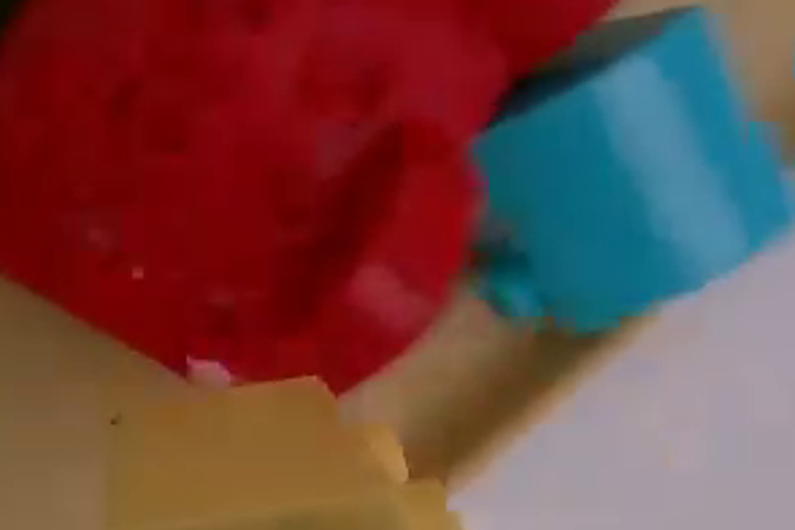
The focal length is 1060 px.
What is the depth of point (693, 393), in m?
0.177
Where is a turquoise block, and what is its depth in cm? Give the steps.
Location: (636, 182)
Opposite edges: (483, 245), (744, 108)
Size in pixels = sqrt((744 - 483)^2 + (245 - 108)^2) = 295 px
True size ≈ 3.6 cm
Distance from the camera = focal length * true size / size in pixels = 1060 * 3.6 / 295 = 12.9 cm
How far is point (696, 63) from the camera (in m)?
0.126
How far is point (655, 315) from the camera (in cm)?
17.1
